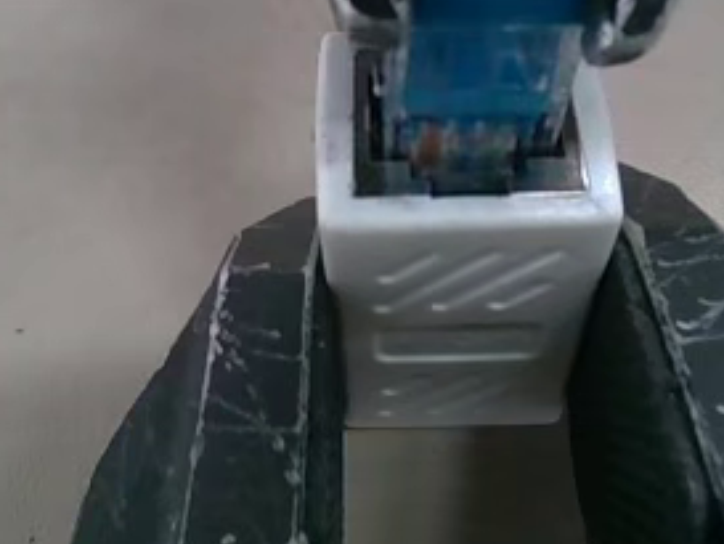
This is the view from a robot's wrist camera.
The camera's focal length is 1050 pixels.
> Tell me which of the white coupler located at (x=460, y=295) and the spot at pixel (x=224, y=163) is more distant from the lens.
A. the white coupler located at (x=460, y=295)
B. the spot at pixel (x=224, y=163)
B.
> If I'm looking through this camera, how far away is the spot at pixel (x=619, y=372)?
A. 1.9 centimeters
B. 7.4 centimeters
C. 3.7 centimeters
B.
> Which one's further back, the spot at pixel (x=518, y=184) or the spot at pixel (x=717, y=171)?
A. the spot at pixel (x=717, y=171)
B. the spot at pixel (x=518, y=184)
A.
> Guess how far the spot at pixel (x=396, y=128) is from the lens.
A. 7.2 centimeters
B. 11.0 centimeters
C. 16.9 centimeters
A.
